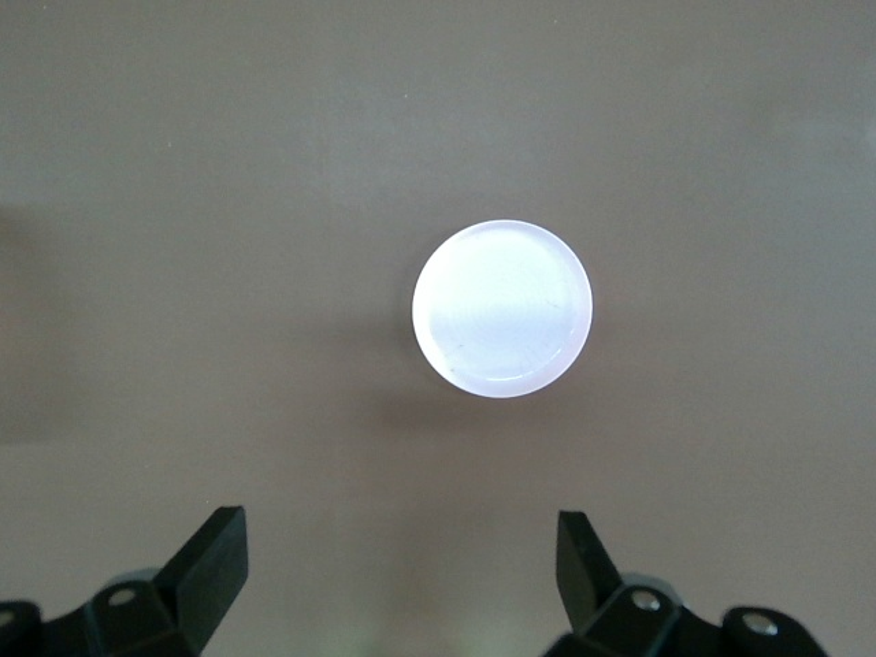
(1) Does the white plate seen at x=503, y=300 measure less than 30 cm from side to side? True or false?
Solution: True
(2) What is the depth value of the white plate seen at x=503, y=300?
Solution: 55.4 cm
